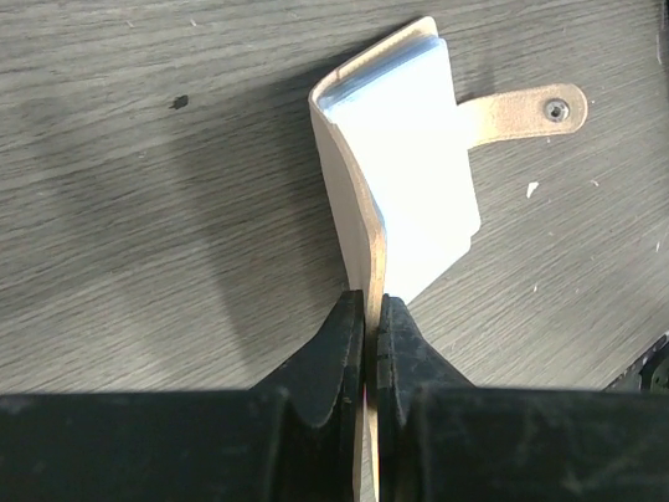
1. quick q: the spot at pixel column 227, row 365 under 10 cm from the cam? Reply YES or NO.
NO
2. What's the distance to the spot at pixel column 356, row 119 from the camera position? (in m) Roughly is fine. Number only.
0.18
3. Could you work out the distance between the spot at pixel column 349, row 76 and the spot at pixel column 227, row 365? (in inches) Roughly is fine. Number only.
4
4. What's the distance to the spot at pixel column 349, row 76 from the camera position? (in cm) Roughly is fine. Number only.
19
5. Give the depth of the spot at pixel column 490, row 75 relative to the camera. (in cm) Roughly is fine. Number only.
24
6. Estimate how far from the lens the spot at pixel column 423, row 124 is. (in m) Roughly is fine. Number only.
0.19
